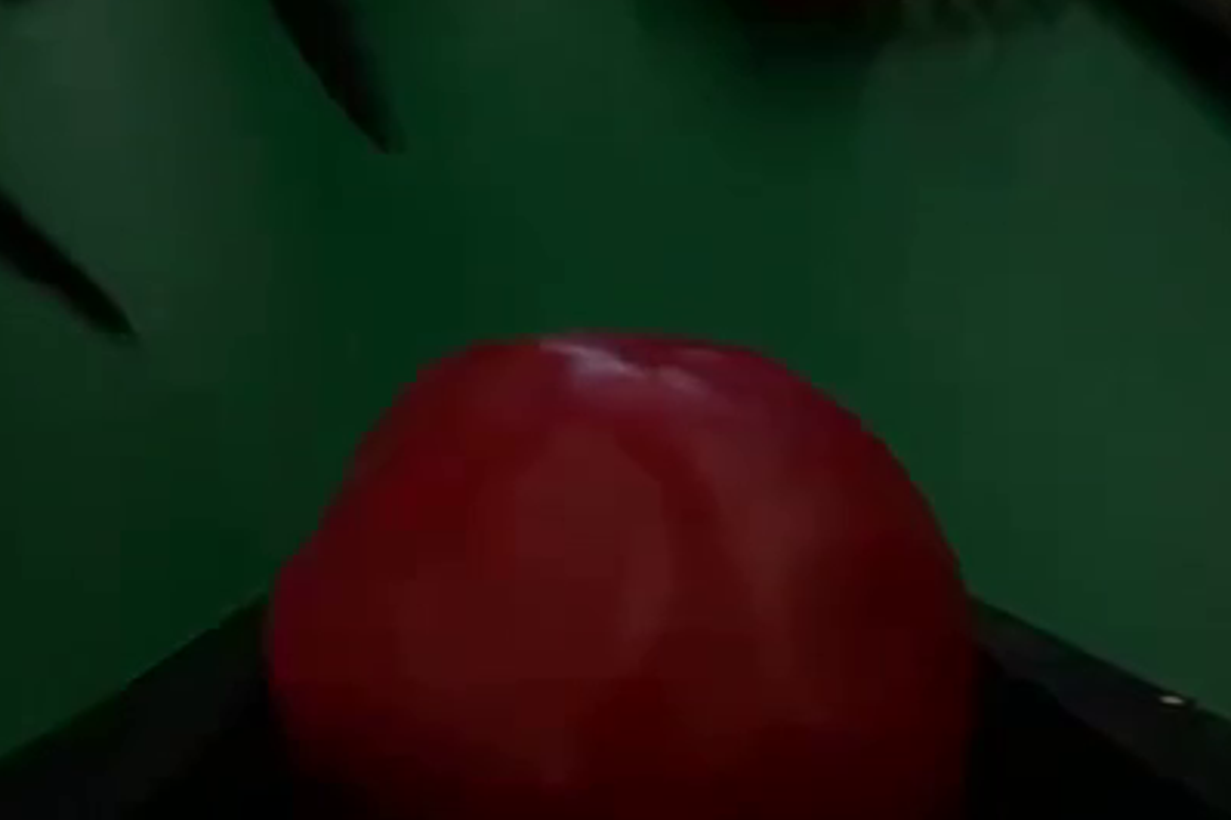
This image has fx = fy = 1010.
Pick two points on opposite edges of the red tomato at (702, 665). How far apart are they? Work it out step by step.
Actual size ~ 5.7 cm
Endpoints: (273, 669), (973, 663)
Size in pixels = sqrt((973 - 273)**2 + (669 - 663)**2) = 700 px
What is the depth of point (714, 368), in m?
0.08
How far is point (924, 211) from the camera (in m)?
0.41
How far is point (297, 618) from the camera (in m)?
0.08
